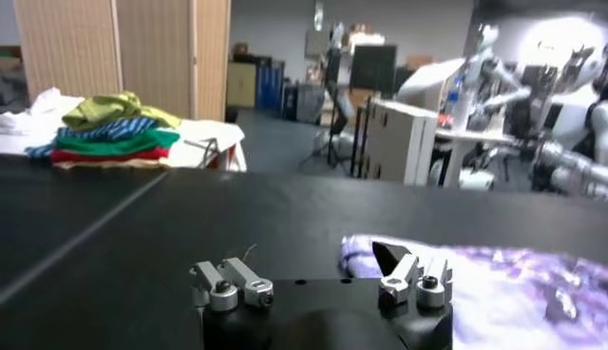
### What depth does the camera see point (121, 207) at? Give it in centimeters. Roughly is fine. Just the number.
49

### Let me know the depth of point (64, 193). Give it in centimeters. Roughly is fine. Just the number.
53

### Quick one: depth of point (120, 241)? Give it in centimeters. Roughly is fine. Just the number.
41

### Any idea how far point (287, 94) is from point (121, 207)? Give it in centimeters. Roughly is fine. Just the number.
638

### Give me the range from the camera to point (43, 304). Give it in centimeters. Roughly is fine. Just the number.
30

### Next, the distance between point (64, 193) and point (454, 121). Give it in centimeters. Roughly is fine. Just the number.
152

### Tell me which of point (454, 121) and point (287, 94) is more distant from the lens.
point (287, 94)

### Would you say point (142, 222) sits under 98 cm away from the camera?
yes

